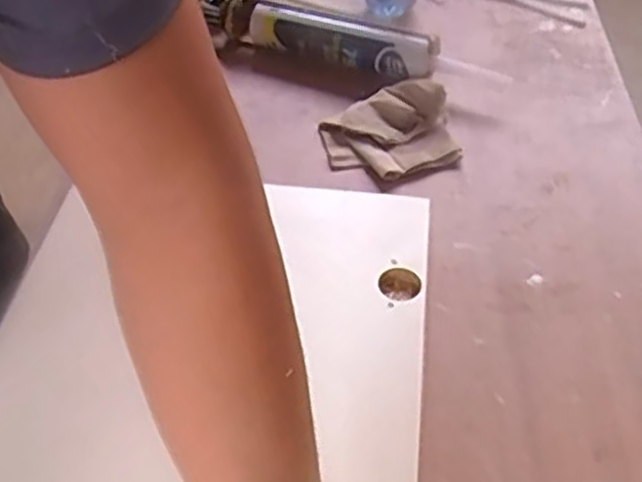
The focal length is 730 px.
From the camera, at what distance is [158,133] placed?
311 millimetres

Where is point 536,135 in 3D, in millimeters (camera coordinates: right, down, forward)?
(226, -111, 793)

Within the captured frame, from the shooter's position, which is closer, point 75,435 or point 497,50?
point 75,435

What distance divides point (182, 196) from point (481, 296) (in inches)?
14.94

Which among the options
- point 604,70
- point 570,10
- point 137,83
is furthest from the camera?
point 570,10

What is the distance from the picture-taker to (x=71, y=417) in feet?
1.68

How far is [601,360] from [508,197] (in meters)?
0.20

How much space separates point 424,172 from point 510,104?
0.16m

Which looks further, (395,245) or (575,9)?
(575,9)

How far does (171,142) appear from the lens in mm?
314

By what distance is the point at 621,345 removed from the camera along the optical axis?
604 millimetres

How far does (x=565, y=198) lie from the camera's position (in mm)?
724

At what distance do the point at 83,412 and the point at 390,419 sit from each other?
0.23 m

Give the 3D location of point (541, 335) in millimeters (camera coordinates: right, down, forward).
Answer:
(182, 79, 610)

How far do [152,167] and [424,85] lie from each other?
0.54m

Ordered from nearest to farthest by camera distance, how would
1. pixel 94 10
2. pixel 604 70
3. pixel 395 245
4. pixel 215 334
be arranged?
pixel 94 10 < pixel 215 334 < pixel 395 245 < pixel 604 70

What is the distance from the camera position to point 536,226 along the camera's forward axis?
696 mm

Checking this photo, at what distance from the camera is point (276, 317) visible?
351 millimetres

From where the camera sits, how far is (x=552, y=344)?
60.4 centimetres

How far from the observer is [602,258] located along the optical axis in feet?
2.20

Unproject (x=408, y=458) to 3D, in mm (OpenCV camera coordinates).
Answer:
(62, 155, 513)

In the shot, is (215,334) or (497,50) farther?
(497,50)

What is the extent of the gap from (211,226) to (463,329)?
34.2cm
